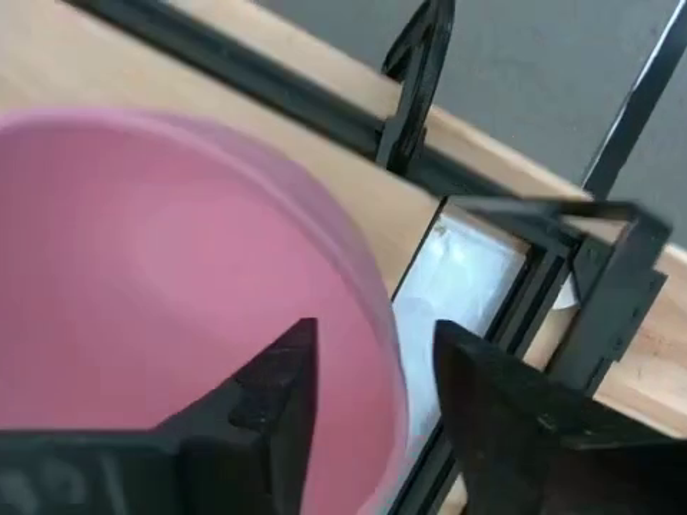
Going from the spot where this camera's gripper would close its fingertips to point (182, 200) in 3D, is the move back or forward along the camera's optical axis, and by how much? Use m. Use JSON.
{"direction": "forward", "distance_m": 0.063}

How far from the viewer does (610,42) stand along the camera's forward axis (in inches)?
44.60

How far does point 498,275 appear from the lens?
0.295 metres

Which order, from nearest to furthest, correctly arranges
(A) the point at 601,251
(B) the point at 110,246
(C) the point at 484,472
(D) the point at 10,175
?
(C) the point at 484,472 → (D) the point at 10,175 → (B) the point at 110,246 → (A) the point at 601,251

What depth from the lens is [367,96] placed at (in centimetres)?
26.8

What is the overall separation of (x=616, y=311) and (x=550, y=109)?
1.181 meters

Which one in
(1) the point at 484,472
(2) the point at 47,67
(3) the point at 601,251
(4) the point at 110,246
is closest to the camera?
(1) the point at 484,472

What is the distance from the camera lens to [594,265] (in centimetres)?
28.0

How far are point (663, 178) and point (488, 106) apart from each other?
48.9 centimetres

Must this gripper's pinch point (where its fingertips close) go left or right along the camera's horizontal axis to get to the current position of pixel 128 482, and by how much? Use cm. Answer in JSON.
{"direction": "left", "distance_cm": 2.4}

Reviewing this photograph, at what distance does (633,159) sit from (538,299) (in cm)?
109.1

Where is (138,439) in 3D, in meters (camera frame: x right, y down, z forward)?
(-0.016, 0.014, 0.034)

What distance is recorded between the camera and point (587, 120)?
1.146 meters

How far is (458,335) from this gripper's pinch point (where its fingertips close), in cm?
2.1

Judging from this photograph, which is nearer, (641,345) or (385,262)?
(385,262)

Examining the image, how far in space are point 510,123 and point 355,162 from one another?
100.0 centimetres

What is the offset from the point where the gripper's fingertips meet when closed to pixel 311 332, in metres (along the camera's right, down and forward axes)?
(-0.014, -0.003, -0.013)

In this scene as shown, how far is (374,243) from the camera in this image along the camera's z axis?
0.825 ft

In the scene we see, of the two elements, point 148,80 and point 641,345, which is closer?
point 148,80

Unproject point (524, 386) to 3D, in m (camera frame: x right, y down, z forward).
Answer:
(0.028, 0.020, 0.072)

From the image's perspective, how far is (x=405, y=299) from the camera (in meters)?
0.288

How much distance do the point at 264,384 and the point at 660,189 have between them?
138.3 centimetres

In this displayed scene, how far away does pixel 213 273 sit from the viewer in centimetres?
19.2

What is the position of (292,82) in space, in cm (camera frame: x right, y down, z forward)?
(-2.9, -9.8, 25.7)

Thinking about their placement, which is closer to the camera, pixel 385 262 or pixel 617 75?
pixel 385 262

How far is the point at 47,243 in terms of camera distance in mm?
163

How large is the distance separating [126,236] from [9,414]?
7.4 cm
